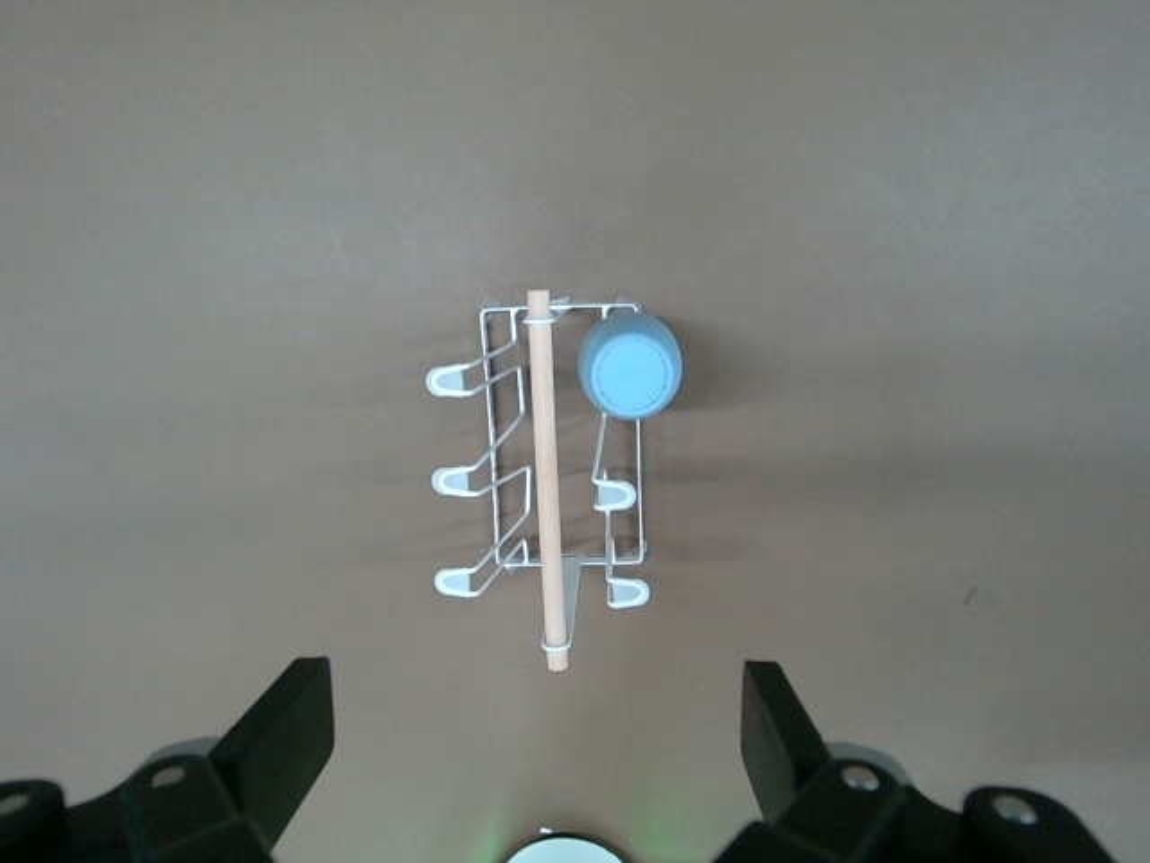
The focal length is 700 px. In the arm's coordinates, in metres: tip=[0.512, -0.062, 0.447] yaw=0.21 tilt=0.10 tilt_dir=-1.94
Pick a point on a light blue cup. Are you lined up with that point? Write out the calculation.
Light blue cup: pixel (629, 355)
Where the gripper would land: (597, 422)
Offset right in the picture: about 0.026 m
Offset up in the picture: about 0.066 m
Picture right, in the arm's axes = (cos(yaw), sin(yaw)) = (cos(0.21), sin(0.21)) = (0.978, 0.208)
Picture up, in the arm's axes = (-sin(yaw), cos(yaw)) = (-0.208, 0.978)
Move = offset right * picture right + offset up * picture up = 0.026 * (0.978, 0.208) + 0.066 * (-0.208, 0.978) = (0.012, 0.070) m
Goal = tip + move = (0.512, -0.062) + (0.012, 0.070) = (0.524, 0.008) m
Distance to move = sqrt(0.012^2 + 0.070^2) = 0.071 m
Lined up (within 0.02 m)? 0.071 >= 0.02, so no
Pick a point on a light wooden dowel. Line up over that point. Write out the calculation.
Light wooden dowel: pixel (536, 297)
Where the gripper would land: (597, 422)
Offset right in the picture: about -0.029 m
Offset up in the picture: about 0.102 m
Picture right, in the arm's axes = (cos(yaw), sin(yaw)) = (cos(0.21), sin(0.21)) = (0.978, 0.208)
Picture up, in the arm's axes = (-sin(yaw), cos(yaw)) = (-0.208, 0.978)
Move = offset right * picture right + offset up * picture up = -0.029 * (0.978, 0.208) + 0.102 * (-0.208, 0.978) = (-0.050, 0.094) m
Goal = tip + move = (0.512, -0.062) + (-0.050, 0.094) = (0.462, 0.032) m
Distance to move = sqrt((-0.050)^2 + 0.094^2) = 0.106 m
Lined up already (within 0.02 m)? 0.106 >= 0.02, so no
